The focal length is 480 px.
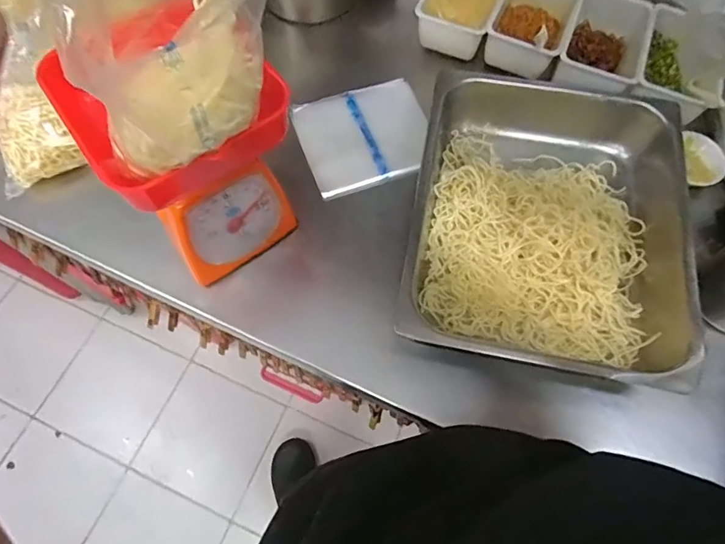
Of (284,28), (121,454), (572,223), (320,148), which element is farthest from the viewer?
(121,454)

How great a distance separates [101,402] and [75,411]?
0.068 m

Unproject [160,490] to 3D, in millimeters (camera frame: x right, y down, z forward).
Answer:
(-535, 577, 1254)

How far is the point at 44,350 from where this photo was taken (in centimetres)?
164.4

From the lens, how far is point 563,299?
1.576ft

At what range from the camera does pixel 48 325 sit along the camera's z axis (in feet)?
5.575

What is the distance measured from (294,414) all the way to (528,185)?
104.0cm

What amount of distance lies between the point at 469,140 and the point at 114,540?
51.91 inches

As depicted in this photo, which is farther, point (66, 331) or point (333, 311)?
point (66, 331)

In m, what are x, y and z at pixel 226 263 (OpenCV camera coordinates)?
(-0.141, -0.009, 0.490)

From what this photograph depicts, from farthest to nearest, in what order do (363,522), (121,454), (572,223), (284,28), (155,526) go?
1. (121,454)
2. (155,526)
3. (284,28)
4. (572,223)
5. (363,522)

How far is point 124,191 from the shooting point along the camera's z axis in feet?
1.081

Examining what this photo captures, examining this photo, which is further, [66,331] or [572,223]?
[66,331]

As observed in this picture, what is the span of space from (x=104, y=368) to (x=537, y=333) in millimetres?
1322

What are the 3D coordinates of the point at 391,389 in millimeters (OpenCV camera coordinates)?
(43, 175, 711)

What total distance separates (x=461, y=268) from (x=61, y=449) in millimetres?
1361

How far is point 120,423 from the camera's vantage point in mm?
1404

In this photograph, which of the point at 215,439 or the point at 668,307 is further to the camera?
the point at 215,439

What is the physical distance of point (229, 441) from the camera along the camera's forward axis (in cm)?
141.3

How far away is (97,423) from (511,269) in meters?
1.358

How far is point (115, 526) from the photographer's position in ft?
4.042

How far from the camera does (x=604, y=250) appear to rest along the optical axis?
0.485 metres

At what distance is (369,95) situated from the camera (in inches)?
23.68
